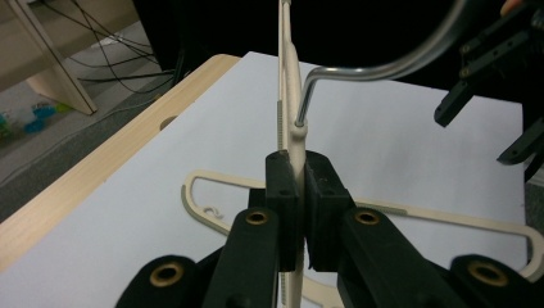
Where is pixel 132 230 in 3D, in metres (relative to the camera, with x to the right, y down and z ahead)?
(-0.173, 0.094, 0.343)

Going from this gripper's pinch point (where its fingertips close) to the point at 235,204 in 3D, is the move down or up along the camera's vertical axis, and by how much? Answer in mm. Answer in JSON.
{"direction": "down", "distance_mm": 56}

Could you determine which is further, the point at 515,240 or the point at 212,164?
the point at 212,164

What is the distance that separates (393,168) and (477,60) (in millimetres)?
169

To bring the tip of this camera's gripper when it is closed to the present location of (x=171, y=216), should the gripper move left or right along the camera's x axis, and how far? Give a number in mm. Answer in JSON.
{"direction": "left", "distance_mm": 137}

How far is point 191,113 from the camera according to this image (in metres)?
0.485

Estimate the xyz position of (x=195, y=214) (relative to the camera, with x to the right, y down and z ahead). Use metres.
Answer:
(-0.095, 0.075, 0.345)

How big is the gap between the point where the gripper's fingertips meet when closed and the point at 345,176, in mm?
273

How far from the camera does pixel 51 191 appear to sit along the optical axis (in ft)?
1.397

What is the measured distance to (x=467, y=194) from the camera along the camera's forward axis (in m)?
0.339

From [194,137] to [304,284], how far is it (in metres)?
0.275

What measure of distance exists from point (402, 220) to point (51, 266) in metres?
0.411

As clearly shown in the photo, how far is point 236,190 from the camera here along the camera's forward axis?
0.369 m

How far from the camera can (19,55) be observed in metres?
1.283

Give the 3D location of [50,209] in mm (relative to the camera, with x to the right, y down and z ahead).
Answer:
(-323, 81, 402)

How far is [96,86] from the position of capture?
1823 mm

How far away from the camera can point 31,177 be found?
1.315m

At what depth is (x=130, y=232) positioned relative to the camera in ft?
1.120

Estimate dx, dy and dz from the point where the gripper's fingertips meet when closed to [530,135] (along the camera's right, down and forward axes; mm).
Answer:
(177, -21, 86)

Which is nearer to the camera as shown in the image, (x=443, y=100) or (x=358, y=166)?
(x=443, y=100)

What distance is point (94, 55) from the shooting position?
2102 millimetres

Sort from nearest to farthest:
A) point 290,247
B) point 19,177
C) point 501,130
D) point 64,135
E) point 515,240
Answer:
point 290,247 < point 515,240 < point 501,130 < point 19,177 < point 64,135

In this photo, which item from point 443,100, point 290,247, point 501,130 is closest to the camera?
point 290,247

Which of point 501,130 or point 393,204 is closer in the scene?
point 393,204

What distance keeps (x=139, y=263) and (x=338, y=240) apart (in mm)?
307

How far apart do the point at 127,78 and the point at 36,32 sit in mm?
581

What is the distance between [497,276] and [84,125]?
1.881 metres
